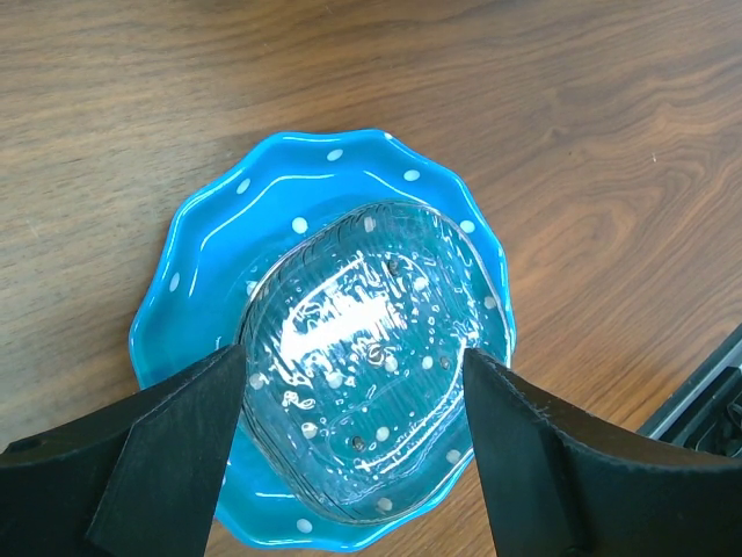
1. Give the distance from the end effector fingertips to the blue scalloped white-dotted plate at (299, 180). A rough figure will do.
99 mm.
